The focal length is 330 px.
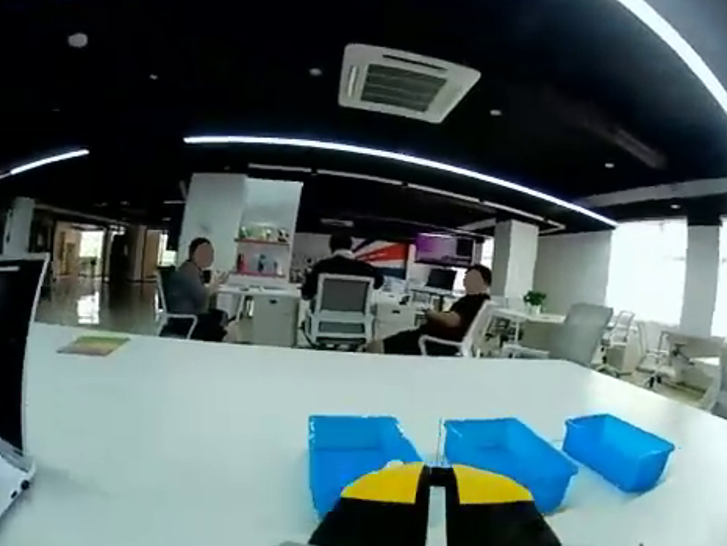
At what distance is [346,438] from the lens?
422 mm

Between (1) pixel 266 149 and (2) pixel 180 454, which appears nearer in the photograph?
(2) pixel 180 454

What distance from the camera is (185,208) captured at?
4079mm

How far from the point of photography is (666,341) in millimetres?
2802

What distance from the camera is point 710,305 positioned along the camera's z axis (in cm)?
229.9

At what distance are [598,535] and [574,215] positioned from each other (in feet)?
16.243

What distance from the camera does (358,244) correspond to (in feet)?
15.168

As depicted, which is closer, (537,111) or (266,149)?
(537,111)

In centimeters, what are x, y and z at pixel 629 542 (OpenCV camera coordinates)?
(26.7, 28.2, 17.2)

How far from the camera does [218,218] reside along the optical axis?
4119 mm

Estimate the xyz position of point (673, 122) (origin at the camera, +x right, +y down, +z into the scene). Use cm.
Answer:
(238.7, -139.6, 160.1)

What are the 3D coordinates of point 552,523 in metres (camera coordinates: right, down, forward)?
(0.197, 0.274, 0.240)

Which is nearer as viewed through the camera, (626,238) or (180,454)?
(180,454)

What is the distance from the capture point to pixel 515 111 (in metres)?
2.384

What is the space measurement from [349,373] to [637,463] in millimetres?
679

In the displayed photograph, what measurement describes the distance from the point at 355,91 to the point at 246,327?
2.276m

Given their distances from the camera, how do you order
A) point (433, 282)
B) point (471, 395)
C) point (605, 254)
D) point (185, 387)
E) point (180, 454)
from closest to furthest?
point (180, 454)
point (185, 387)
point (471, 395)
point (433, 282)
point (605, 254)

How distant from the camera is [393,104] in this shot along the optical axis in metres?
2.464

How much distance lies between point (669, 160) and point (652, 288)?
1.974 m

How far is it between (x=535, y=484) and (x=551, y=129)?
10.102 ft

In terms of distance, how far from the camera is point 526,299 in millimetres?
3970

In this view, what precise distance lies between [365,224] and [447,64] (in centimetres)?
294.0

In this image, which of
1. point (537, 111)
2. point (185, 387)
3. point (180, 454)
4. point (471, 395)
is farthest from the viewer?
point (537, 111)
